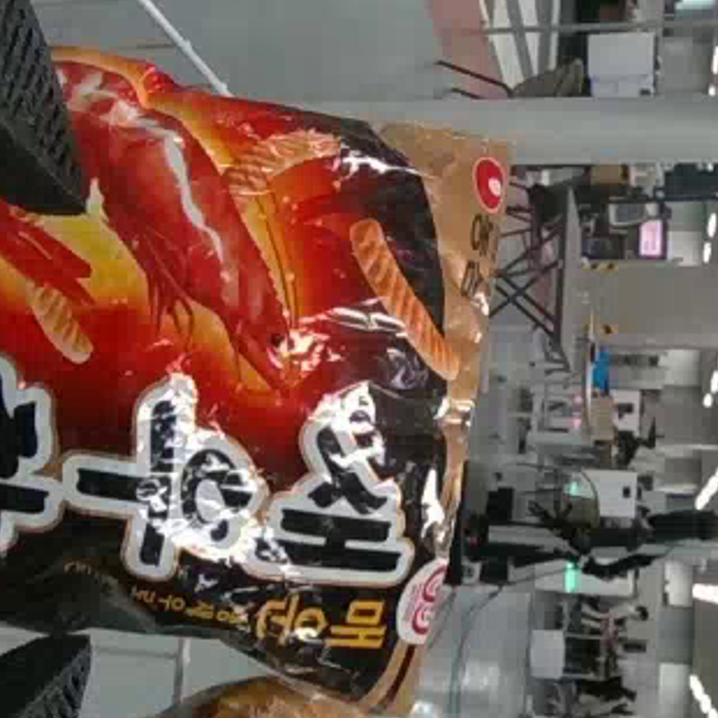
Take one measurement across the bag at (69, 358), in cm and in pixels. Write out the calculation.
True size ~ 13.9 cm
Opposite edges: (30, 626), (113, 58)
Apparent size = sqrt((113 - 30)**2 + (626 - 58)**2) = 574 px
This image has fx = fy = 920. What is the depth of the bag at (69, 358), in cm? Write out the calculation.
Distance = focal length * true size / apparent size = 920 * 13.9 / 574 = 22.3 cm
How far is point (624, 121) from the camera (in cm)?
26.1
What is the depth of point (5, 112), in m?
0.137
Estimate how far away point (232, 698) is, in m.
0.244
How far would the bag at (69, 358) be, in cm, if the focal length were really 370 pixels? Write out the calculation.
Distance = focal length * true size / apparent size = 370 * 13.9 / 574 = 9.0 cm
